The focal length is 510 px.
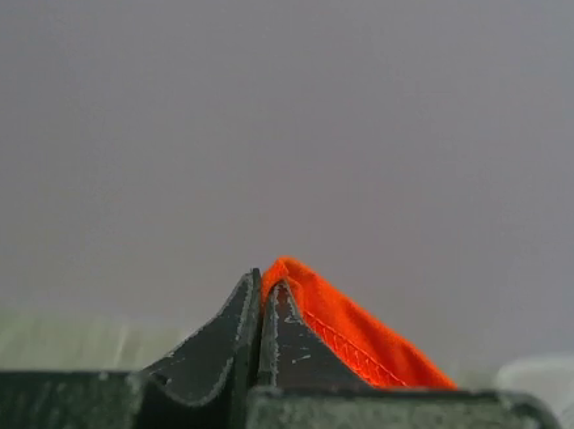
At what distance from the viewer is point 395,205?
0.592 metres

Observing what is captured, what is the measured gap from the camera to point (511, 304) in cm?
76.2

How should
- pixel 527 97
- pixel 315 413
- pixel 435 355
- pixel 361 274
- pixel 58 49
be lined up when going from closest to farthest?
pixel 315 413
pixel 58 49
pixel 527 97
pixel 361 274
pixel 435 355

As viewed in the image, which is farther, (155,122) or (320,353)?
(155,122)

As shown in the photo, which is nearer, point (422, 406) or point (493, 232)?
point (422, 406)

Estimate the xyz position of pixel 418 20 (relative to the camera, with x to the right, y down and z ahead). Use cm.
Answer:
(11.7, -17.3, 45.9)

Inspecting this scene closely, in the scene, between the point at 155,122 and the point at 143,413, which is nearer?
the point at 143,413

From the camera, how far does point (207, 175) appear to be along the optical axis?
0.515 meters

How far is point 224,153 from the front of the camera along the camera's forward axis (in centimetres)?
50.3

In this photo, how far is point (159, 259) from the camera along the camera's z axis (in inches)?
22.38

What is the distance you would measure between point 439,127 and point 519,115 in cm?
9.1

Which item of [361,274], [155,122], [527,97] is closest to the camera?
[155,122]

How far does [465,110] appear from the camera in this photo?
0.530m

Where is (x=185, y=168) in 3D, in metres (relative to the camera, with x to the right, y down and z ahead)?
(-0.099, -0.045, 0.504)

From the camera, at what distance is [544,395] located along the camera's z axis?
849 millimetres

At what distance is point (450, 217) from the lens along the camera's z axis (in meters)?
0.621

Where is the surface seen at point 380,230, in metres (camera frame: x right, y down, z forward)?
(0.112, 0.020, 0.611)

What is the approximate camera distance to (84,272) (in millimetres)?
558

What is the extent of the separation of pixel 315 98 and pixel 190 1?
142 mm

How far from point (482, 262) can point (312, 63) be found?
15.13 inches

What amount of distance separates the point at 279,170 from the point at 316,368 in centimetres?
45.3

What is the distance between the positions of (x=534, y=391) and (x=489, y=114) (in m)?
0.535

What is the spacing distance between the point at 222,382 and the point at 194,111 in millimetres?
420
